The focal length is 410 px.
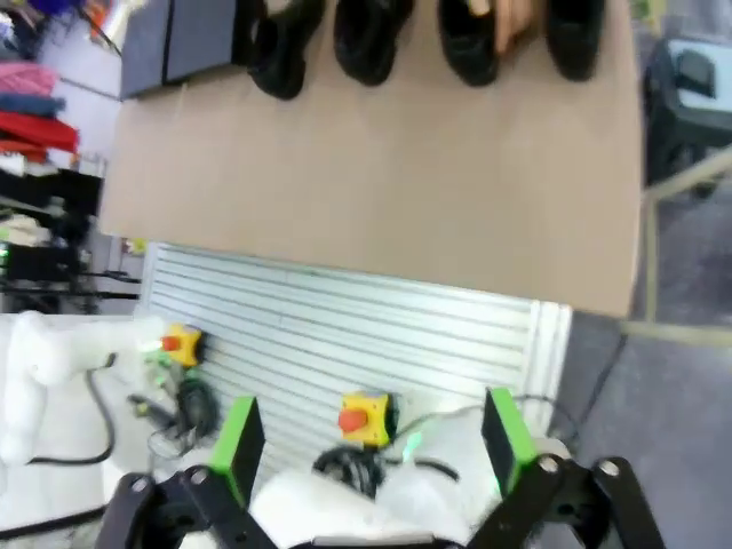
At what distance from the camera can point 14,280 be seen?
7.303 ft

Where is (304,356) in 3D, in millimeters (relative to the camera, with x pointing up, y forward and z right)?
(-144, 799, -120)

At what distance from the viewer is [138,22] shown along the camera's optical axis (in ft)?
2.570

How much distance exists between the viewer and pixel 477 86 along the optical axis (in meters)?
0.515

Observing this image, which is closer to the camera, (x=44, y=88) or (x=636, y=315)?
(x=636, y=315)

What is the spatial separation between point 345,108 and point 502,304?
39.6 centimetres

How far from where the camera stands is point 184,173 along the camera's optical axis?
79.3cm

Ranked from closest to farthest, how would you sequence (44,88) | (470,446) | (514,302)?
(470,446), (514,302), (44,88)

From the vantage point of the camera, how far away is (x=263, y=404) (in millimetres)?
845

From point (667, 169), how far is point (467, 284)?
105.6cm

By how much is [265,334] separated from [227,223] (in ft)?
0.830

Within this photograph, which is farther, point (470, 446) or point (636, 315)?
point (636, 315)

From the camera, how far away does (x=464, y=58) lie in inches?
17.85

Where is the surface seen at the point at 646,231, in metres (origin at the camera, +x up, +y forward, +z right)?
(0.166, 1.129, 0.910)

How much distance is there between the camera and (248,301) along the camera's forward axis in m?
0.873

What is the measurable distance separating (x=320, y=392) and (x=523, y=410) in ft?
1.242

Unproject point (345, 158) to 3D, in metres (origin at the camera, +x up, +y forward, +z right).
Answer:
(0.189, 0.612, -0.031)

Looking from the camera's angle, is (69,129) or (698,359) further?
(69,129)

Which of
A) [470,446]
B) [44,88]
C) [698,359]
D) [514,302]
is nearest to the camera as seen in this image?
[470,446]

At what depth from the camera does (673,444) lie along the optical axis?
1048 mm

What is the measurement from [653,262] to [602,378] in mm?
417

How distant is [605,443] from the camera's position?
3.812 ft

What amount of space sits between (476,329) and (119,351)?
0.793 meters
